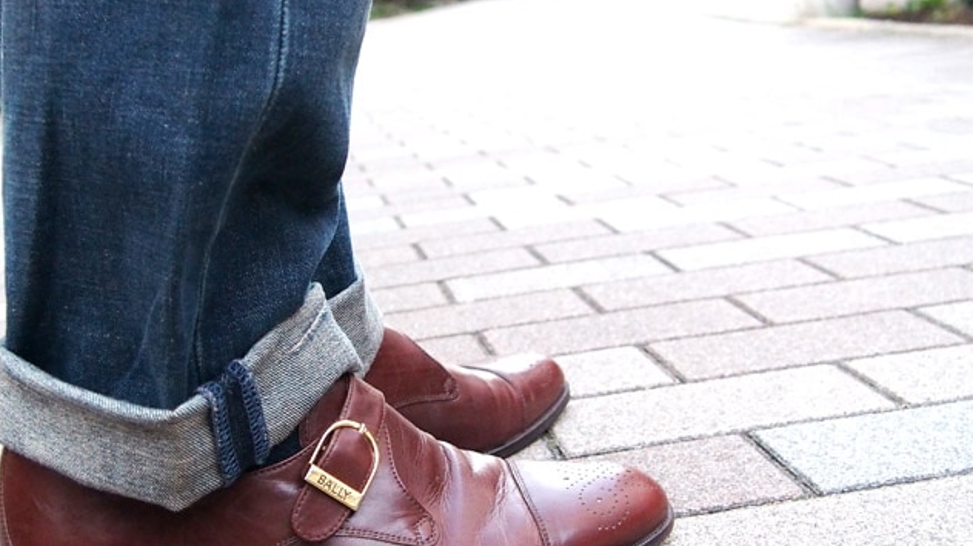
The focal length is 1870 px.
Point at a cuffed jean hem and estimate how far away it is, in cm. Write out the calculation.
Location: (199, 422)
Opposite edges: (11, 449), (377, 348)
Apparent span = √((377 − 11)² + (449 − 348)²) = 380 px
Real span ≈ 16.2 cm
Distance from the camera = focal length × real span ÷ apparent span = 1870 × 16.2 ÷ 380 = 79.7 cm
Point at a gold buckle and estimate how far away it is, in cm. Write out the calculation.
Location: (339, 483)
Opposite edges: (334, 500), (350, 419)
Apparent span = √((350 − 334)² + (500 − 419)²) = 83 px
Real span ≈ 3.6 cm
Distance from the camera = focal length × real span ÷ apparent span = 1870 × 3.6 ÷ 83 = 81.1 cm
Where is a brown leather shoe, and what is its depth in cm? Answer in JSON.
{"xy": [320, 539], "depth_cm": 81.9}
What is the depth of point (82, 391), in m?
0.791
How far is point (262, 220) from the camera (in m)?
0.801
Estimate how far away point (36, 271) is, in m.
0.787
